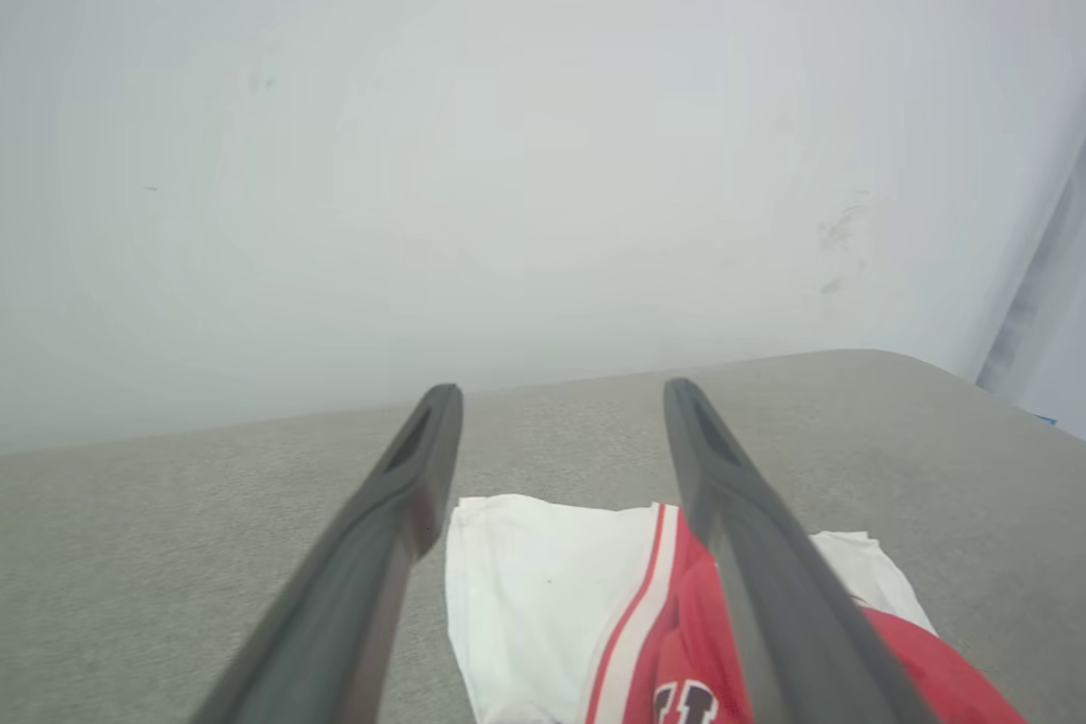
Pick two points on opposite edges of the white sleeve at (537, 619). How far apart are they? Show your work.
Actual size ≈ 8.1 cm
Edge pixels: (448, 611), (611, 627)
Apparent size = √((611 - 448)² + (627 - 611)²) = 164 px
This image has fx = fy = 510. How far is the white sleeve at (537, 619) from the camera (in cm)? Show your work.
Depth = focal length · actual size / apparent size = 510 · 8.1 / 164 = 25.2 cm
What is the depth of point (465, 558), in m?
0.278
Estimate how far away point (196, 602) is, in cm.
24.6
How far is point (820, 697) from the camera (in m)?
0.051
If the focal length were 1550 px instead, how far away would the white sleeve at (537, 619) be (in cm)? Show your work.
Depth = focal length · actual size / apparent size = 1550 · 8.1 / 164 = 76.6 cm
